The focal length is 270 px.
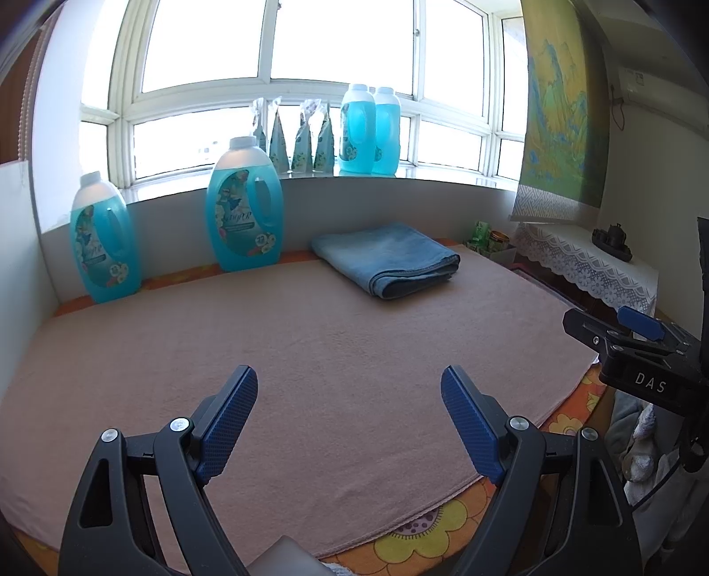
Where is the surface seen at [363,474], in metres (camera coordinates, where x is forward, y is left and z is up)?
(0.199, -0.012, -0.157)

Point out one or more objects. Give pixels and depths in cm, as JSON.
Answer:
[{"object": "pink mat", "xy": [310, 346], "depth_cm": 35.2}]

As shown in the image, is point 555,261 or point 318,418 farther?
point 555,261

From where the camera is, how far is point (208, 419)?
0.075m

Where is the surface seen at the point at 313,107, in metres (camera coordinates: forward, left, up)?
(0.623, 0.102, 0.514)

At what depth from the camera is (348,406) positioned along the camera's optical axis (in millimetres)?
270

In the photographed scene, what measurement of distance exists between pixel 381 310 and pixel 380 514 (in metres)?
0.313

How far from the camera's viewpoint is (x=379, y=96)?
650mm

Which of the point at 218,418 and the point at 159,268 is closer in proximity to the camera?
the point at 218,418

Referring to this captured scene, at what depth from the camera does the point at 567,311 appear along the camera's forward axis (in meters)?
0.144

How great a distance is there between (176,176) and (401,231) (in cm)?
108.3

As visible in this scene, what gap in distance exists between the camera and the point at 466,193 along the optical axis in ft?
2.656

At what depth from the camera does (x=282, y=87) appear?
3.308 ft

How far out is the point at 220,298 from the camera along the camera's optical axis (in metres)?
0.447

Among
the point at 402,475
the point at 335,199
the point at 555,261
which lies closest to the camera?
the point at 402,475

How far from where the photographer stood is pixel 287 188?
1.915 ft

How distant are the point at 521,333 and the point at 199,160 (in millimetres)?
1415

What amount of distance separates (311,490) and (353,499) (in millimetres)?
35
